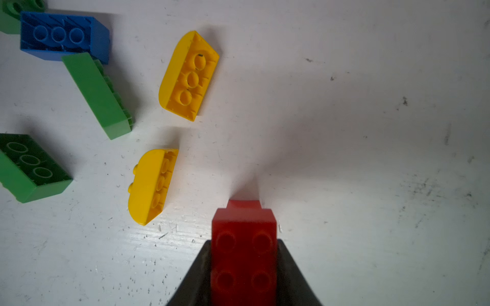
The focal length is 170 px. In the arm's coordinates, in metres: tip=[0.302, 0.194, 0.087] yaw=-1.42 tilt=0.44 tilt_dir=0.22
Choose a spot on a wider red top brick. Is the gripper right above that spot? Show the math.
Wider red top brick: pixel (244, 254)
Going straight down, the gripper lands at: (244, 249)
Error right in the picture ≈ 0.000 m
Error up in the picture ≈ 0.007 m (as if seen from straight overhead; perspective puts the point's pixel below the landing spot)
Picture right, in the arm's axes = (cos(yaw), sin(yaw)) = (cos(-1.42), sin(-1.42)) = (0.150, -0.989)
Picture up, in the arm's axes = (-sin(yaw), cos(yaw)) = (0.989, 0.150)
Move = error right × picture right + error up × picture up = 0.000 × (0.150, -0.989) + 0.007 × (0.989, 0.150) = (0.007, 0.001) m
Goal = tip + move = (0.302, 0.194) + (0.007, 0.001) = (0.309, 0.195) m
Length of the move = √(0.007² + 0.001²) = 0.007 m
Lined up (within 0.02 m)? 0.007 < 0.02, so yes
